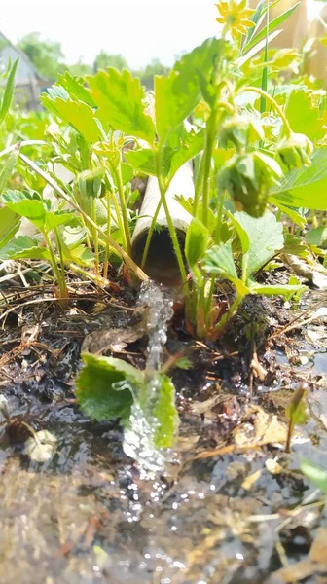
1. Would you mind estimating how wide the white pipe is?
5.2 cm
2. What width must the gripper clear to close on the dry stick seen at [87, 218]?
0.4 cm
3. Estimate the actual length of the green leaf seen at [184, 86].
7.2 cm
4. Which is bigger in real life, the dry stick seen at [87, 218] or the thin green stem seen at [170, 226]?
the dry stick
